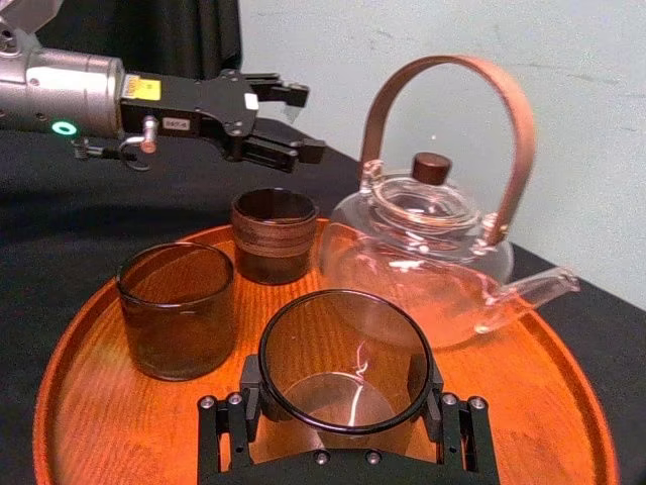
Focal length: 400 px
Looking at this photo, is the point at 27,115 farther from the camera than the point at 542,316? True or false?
False

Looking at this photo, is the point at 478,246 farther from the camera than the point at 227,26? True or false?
False

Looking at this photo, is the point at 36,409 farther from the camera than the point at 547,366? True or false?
False

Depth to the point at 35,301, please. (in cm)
It's 29.3 centimetres away.

